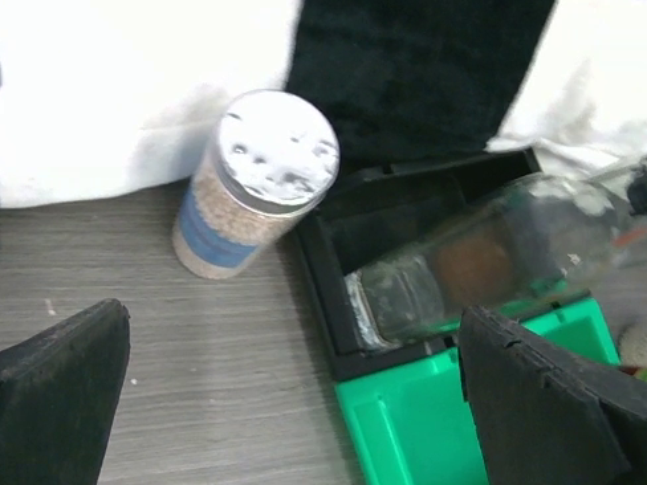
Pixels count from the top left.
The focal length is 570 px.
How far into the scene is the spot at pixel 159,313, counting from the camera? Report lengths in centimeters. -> 35.9 centimeters
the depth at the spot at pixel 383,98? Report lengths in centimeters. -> 33.0 centimeters
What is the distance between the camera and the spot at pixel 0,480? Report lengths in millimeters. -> 83 millimeters
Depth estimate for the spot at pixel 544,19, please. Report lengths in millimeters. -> 327 millimeters
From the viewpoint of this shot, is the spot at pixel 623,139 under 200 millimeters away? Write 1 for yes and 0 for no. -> 0
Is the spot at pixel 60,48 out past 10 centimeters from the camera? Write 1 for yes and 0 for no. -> 1
